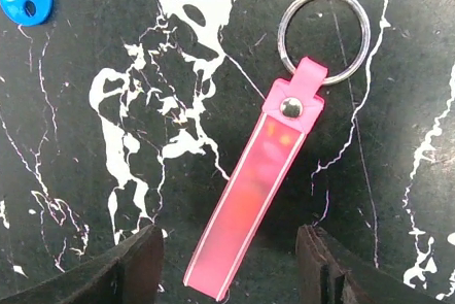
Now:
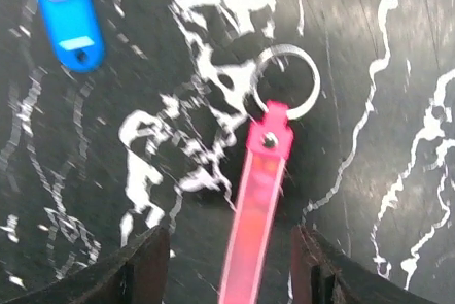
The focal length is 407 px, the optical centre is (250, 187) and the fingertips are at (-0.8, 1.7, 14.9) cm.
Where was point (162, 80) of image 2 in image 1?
[121, 24]
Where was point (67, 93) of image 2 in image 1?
[24, 54]
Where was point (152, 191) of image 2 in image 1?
[132, 161]
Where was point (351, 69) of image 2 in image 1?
out of view
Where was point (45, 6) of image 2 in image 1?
out of view
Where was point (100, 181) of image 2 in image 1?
[77, 155]
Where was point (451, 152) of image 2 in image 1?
out of view
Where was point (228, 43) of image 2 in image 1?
out of view
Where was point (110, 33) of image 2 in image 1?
out of view
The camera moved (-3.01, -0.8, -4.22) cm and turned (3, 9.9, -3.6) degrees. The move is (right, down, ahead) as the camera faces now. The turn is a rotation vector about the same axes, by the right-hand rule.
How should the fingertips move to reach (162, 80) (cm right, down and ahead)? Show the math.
Same point in image 1: (121, 24)
Lens distortion: small
Corrected for the turn = (121, 24) rotated by (-3, -9.9, 3.6) degrees = (53, 27)
Shift in x = 53 − 162 = -109 px
Pixels from centre = 53 − 250 = -197 px
Depth = (focal length × move right − pixels from centre × move ahead) / shift = (407 × (-3.01) − (-197) × (-4.22)) / (-109) = (-1225.07 − 831.34) / (-109) = -2056.41 / (-109) = 18.9 cm
Right of the camera = (x − centre x) × depth / focal length = (162 − 250) × 18.9 / 407 = -4.1 cm
Down from the camera = (y − centre y) × depth / focal length = (80 − 187) × 18.9 / 407 = -5.0 cm
From the fingertips = (right, down, depth) − fingertips = (-4.1, -5.0, 18.9) − (-0.8, 1.7, 14.9) = (-3.3, -6.7, 4.0) cm
Between the fingers? no
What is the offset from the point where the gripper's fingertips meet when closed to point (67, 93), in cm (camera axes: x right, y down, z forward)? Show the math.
Same point in image 1: (24, 54)
Lens distortion: small
Corrected for the turn = (24, 54) rotated by (-3, -9.9, 3.6) degrees = (-64, 45)
Shift in x = -64 − 67 = -131 px
Pixels from centre = -64 − 250 = -314 px
Depth = (focal length × move right − pixels from centre × move ahead) / shift = (407 × (-3.01) − (-314) × (-4.22)) / (-131) = (-1225.07 − 1325.08) / (-131) = -2550.15 / (-131) = 19.5 cm
Right of the camera = (x − centre x) × depth / focal length = (67 − 250) × 19.5 / 407 = -8.8 cm
Down from the camera = (y − centre y) × depth / focal length = (93 − 187) × 19.5 / 407 = -4.5 cm
From the fingertips = (right, down, depth) − fingertips = (-8.8, -4.5, 19.5) − (-0.8, 1.7, 14.9) = (-8.0, -6.2, 4.6) cm
Between the fingers? no
